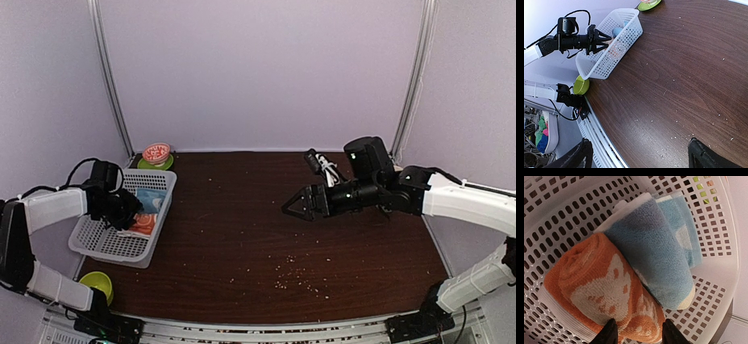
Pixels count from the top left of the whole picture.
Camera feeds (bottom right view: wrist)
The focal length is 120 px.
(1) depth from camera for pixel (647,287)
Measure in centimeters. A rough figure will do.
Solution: 13 centimeters
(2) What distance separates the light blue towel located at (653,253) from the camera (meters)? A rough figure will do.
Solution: 0.10 meters
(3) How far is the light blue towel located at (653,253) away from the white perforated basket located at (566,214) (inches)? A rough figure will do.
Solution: 4 inches
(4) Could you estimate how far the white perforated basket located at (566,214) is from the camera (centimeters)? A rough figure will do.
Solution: 11 centimeters
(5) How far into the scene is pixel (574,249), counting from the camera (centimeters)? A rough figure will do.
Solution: 10 centimeters
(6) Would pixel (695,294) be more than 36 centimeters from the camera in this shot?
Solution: No
